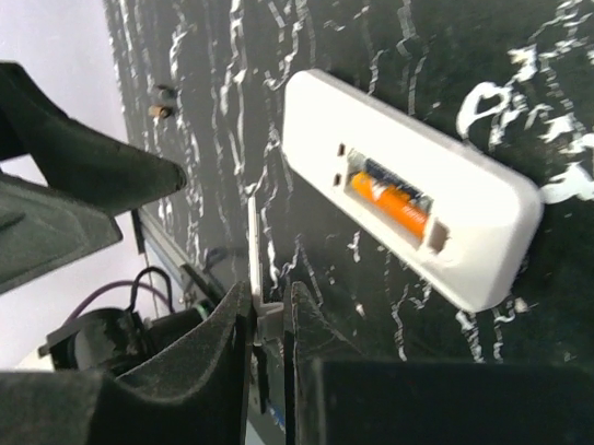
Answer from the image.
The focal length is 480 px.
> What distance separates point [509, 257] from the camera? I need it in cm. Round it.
14 centimeters
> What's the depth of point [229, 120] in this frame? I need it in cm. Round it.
34 centimeters
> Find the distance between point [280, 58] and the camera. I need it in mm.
258 millimeters
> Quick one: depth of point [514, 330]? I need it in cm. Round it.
16 centimeters
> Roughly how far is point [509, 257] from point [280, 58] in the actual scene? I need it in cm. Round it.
17 centimeters
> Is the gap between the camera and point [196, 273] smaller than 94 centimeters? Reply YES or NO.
YES
